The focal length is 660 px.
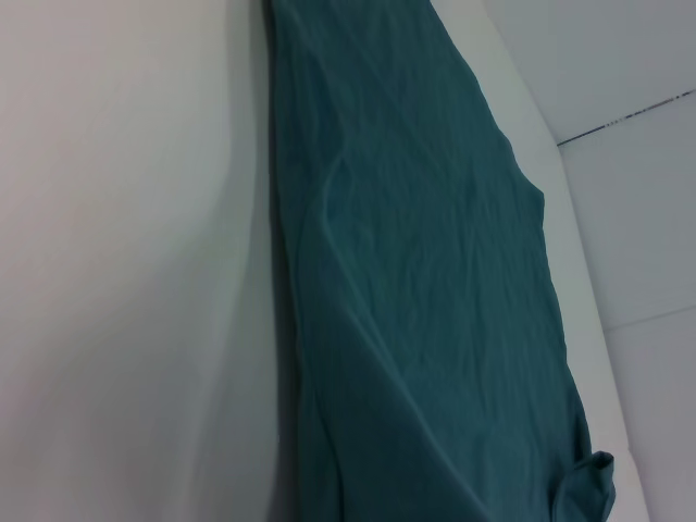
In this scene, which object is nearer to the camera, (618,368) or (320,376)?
(320,376)

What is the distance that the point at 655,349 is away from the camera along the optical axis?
0.920 m

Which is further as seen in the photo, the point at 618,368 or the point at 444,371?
the point at 618,368

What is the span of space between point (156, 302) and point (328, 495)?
10.0cm

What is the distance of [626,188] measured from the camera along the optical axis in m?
1.050

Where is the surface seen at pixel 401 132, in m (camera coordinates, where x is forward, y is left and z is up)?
(0.471, -0.044, 0.095)

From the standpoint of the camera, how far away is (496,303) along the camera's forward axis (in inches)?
21.23

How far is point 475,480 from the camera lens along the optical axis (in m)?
0.386

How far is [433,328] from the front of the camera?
1.327ft

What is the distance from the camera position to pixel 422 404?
0.356m

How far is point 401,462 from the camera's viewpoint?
25.2 centimetres

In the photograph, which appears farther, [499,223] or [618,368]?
[618,368]

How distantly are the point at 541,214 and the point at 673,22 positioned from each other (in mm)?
431

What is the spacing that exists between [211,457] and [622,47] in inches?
39.50

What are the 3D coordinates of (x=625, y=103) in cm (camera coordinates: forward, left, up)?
(108.9, -46.4, 26.3)

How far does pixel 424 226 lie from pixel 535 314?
0.780 ft

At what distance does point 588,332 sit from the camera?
2.842ft
